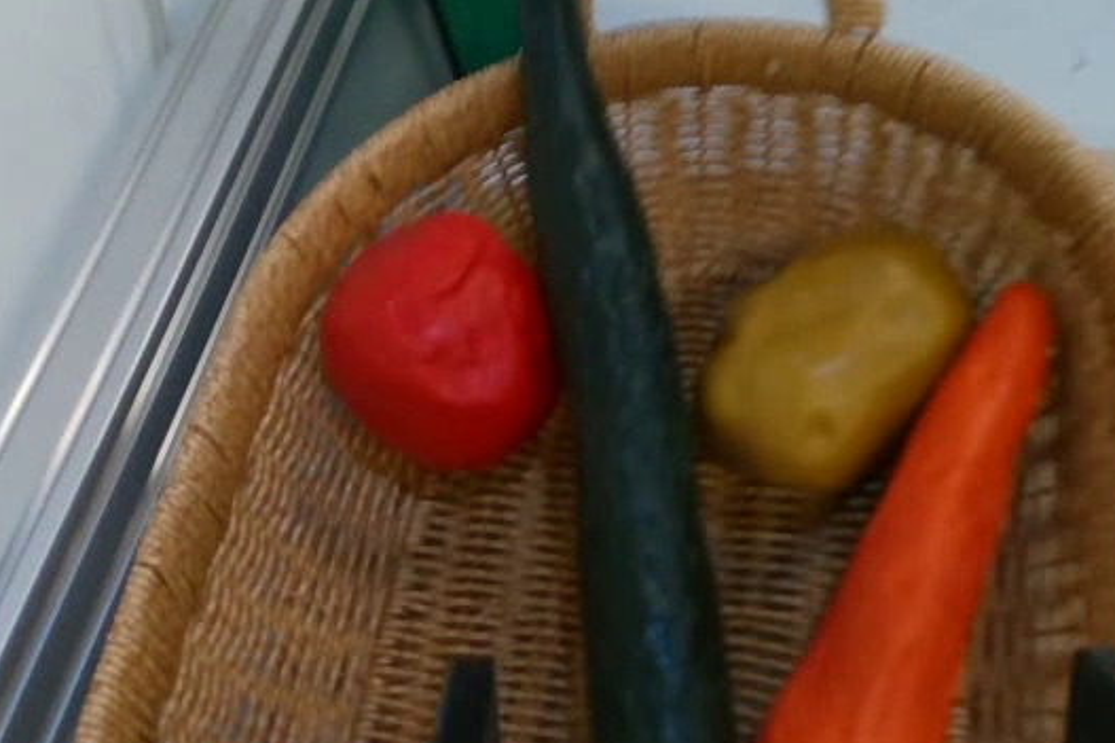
### How far is the potato from where the picture was taken? Round it.
35 centimetres

### Tell me how far into the scene the basket at (263, 600) sits, measured from the camera. Round it.
38 centimetres

### depth of the cucumber at (620, 490)
Round it.
34 centimetres

### Find a red vegetable and give the pixel.
(434, 339)

